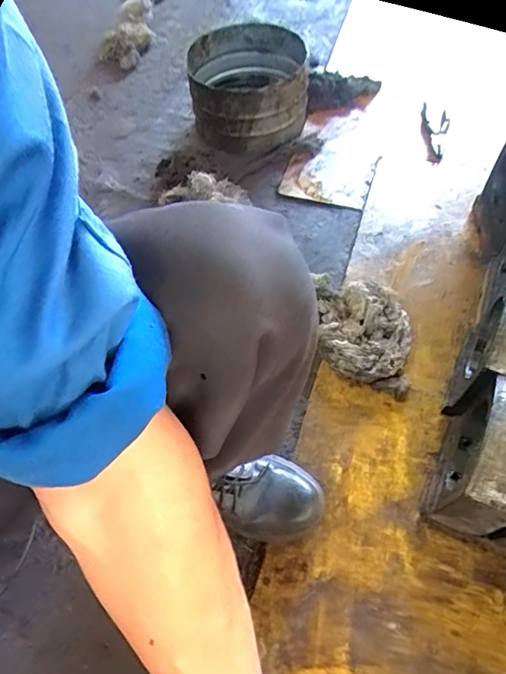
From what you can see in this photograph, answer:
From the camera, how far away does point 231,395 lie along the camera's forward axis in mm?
283

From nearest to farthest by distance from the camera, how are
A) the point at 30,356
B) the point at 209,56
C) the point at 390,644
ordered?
1. the point at 30,356
2. the point at 390,644
3. the point at 209,56

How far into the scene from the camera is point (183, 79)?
102.5cm

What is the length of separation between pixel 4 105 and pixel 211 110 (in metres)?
0.75

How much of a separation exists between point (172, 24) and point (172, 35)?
3.9cm

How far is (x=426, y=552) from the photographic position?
0.62 meters

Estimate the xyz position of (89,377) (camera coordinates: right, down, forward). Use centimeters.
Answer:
(-7.3, 1.8, 21.7)

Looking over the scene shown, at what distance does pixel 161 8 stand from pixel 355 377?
102.4cm

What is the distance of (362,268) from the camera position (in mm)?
793

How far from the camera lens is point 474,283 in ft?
2.46

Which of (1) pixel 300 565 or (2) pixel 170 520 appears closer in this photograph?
(2) pixel 170 520

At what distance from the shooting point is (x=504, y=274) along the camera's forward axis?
0.70 meters

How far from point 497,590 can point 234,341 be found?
545mm

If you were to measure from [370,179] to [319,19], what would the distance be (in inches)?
16.74

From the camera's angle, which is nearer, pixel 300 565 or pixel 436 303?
pixel 300 565

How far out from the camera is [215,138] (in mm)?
925

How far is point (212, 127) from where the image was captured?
922 mm

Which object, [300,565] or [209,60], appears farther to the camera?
[209,60]

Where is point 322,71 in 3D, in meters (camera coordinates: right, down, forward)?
(0.133, -0.505, 0.929)

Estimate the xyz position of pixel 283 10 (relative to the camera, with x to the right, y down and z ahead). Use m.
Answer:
(0.068, -0.717, 1.073)

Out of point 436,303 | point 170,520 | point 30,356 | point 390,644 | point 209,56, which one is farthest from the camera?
point 209,56

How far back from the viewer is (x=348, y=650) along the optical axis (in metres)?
0.58

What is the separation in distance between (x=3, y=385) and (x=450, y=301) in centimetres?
70.8
